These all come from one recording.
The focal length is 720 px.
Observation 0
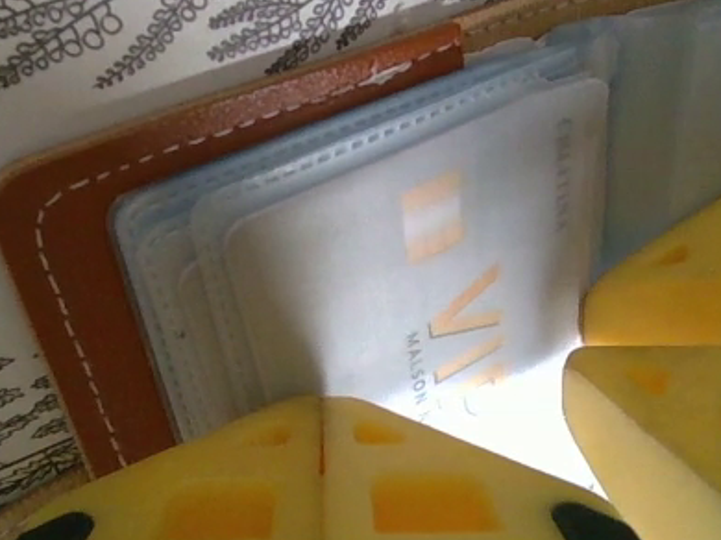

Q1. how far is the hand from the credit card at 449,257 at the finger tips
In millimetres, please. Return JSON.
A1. {"value_mm": 28}

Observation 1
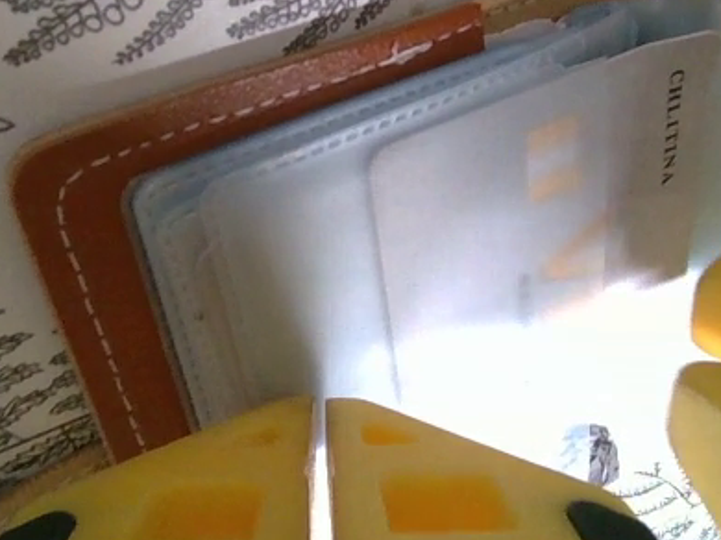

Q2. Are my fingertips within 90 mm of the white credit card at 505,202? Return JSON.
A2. {"value": true}

